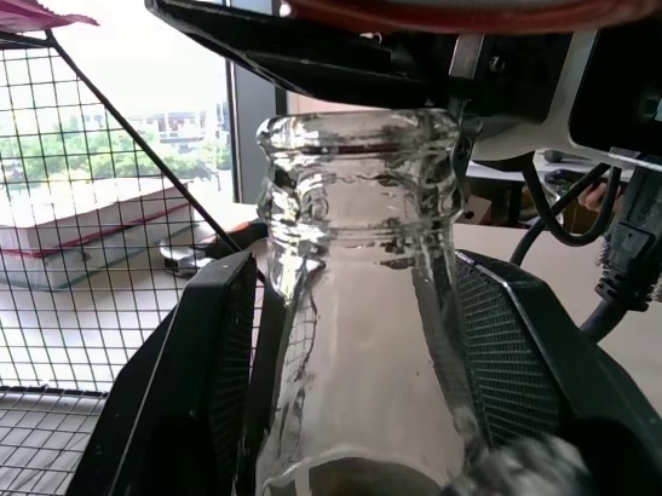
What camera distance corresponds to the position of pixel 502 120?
0.128 meters

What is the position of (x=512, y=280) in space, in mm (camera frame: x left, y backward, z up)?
(-31, -85, -6)

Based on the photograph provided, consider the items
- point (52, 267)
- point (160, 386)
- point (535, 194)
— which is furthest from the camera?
point (52, 267)

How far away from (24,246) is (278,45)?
0.412m

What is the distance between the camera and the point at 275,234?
0.086 meters

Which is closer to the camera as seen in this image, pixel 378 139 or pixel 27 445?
pixel 378 139

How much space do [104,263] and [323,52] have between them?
430 mm

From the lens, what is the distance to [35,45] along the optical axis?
20.5 centimetres

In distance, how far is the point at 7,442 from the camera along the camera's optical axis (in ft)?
0.783

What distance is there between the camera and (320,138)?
0.254ft

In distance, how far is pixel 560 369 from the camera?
6.4 centimetres

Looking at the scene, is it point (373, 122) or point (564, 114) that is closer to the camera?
point (373, 122)

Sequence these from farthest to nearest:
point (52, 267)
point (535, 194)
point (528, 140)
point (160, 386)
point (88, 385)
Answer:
point (52, 267), point (88, 385), point (535, 194), point (528, 140), point (160, 386)

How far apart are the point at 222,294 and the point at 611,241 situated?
8.2 cm

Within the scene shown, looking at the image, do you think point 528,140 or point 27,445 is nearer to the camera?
point 528,140

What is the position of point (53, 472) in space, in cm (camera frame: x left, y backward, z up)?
(13.0, -22.0, -10.5)

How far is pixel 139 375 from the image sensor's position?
0.213 feet

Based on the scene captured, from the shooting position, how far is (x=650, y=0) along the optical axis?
0.217 ft

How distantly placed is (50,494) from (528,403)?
0.736ft

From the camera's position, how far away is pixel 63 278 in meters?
0.425

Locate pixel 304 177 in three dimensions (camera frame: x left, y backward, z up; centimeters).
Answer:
(0.4, -8.0, 1.2)

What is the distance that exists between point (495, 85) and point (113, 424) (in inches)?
4.34

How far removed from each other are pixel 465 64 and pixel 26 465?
0.256 meters
